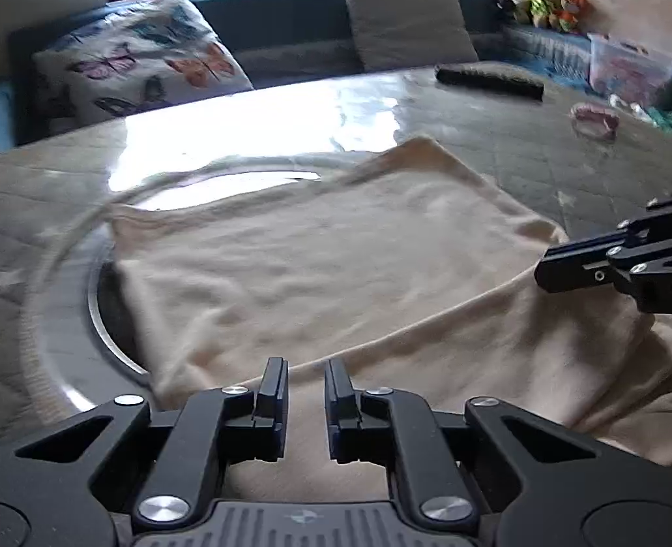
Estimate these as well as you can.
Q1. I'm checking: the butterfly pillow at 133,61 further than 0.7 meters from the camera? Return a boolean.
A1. True

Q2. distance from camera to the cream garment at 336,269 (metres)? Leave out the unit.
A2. 0.31

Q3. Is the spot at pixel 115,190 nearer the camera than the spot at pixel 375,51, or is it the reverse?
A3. spot at pixel 115,190

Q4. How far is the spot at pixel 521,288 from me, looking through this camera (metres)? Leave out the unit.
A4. 0.26

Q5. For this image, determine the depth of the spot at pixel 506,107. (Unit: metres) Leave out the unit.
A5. 0.59

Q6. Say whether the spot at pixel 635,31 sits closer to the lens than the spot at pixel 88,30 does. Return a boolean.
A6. False

